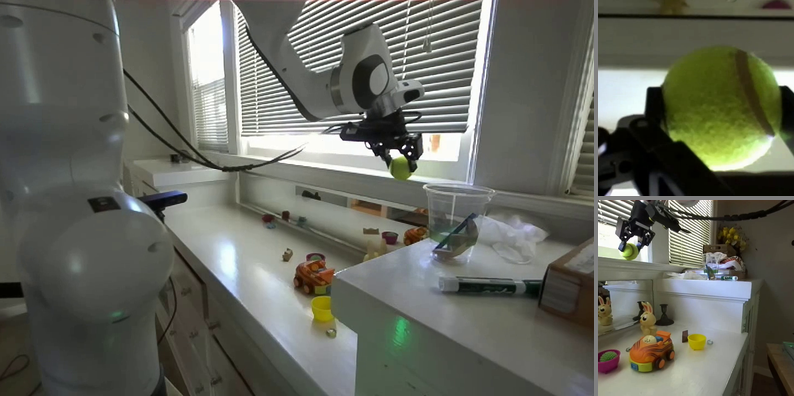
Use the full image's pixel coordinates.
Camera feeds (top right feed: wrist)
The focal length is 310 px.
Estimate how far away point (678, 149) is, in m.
0.098
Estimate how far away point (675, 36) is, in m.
0.221
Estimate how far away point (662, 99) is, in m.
0.147
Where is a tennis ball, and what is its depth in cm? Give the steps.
Location: (715, 128)
Edges: (664, 110), (781, 106)
Size in pixels = √((781 − 664)² + (110 − 106)²) = 117 px
Physical size ≈ 5.3 cm
Depth = focal length × physical size ÷ size in pixels = 310 × 5.3 ÷ 117 = 14.0 cm
